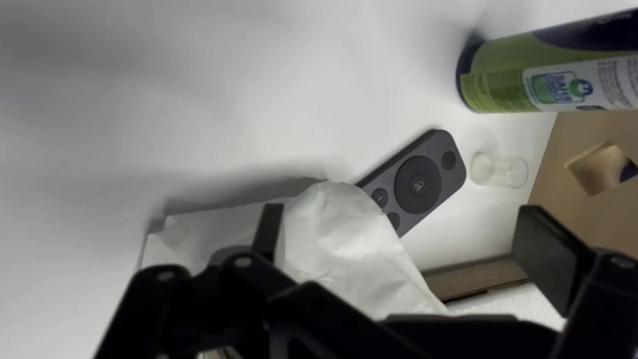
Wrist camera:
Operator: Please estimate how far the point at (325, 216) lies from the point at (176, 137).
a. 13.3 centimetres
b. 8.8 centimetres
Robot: b.
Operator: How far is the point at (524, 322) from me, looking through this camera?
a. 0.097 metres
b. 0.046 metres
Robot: a.
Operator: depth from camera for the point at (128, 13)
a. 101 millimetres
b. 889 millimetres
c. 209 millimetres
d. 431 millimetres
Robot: c.
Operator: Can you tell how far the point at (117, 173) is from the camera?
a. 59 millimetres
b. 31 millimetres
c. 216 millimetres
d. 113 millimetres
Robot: c.
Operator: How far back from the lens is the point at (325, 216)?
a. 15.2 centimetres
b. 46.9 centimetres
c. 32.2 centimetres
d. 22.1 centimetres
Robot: d.
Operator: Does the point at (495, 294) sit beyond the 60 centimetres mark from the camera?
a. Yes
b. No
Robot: b.
